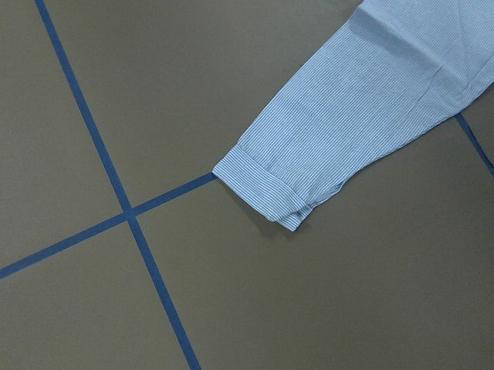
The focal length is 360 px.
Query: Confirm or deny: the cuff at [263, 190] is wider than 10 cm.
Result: no
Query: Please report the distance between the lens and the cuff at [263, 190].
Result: about 39.8 cm
